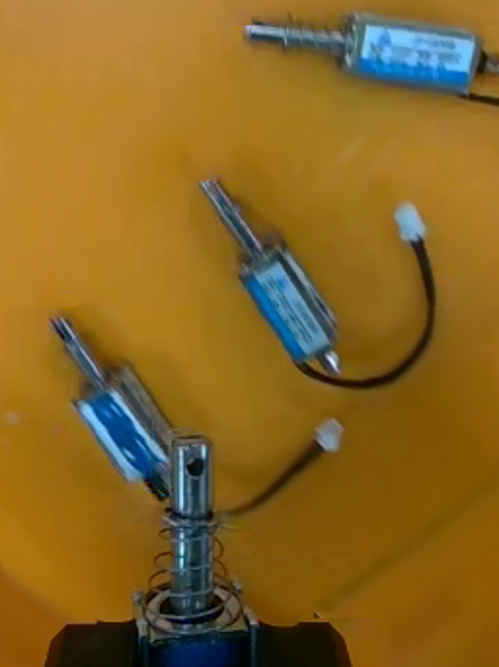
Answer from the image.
Range to the surface at 443,603?
8.9 inches from the camera.
Tell me if the surface at 451,196 is nearer to the camera than 4 inches. Write 1 for yes and 0 for no.
0
Is the surface at 129,320 or is the surface at 90,550 the farther one from the camera?
the surface at 90,550
How far away from the viewer does the surface at 78,545 sit?
9.7 inches.
I want to know how far the surface at 90,550 is from the surface at 151,554.
Straight line: 0.8 inches.
